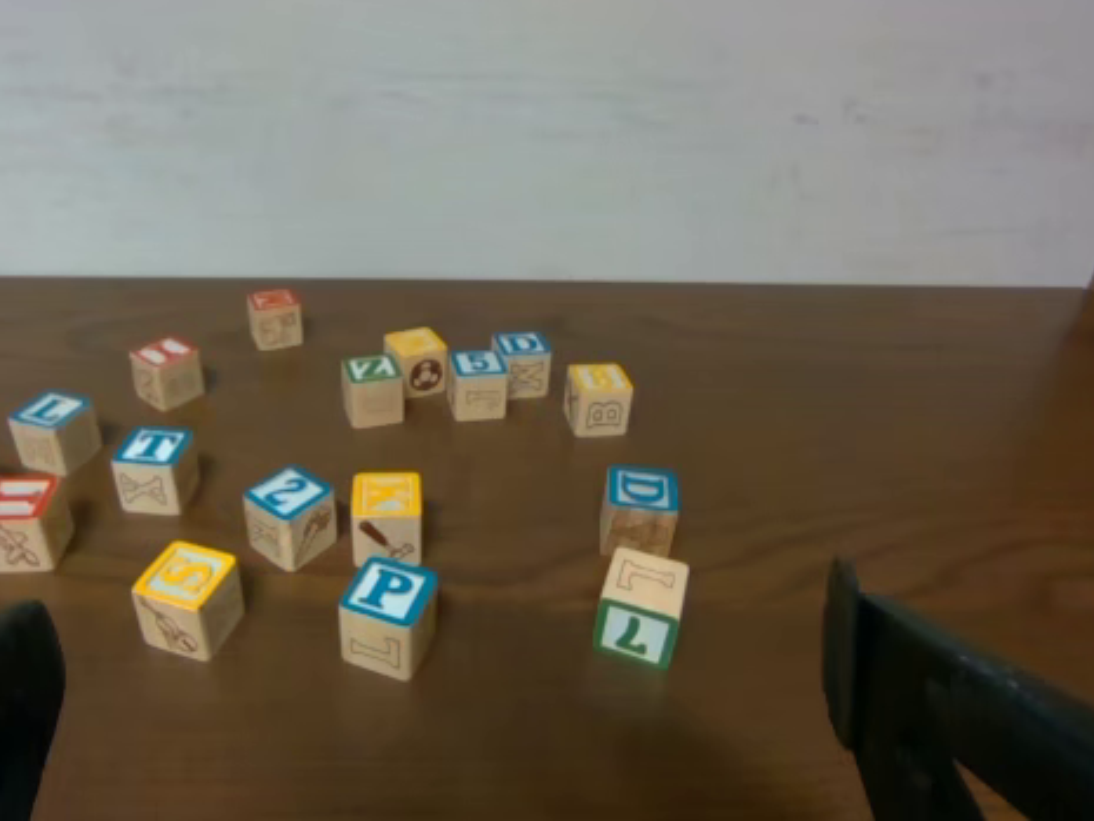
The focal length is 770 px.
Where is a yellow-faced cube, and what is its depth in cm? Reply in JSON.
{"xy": [596, 396], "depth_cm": 42.5}
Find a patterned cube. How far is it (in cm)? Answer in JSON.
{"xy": [288, 504], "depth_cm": 33.3}
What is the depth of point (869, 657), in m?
0.09
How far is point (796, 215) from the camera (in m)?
0.61
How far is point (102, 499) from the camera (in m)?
0.38
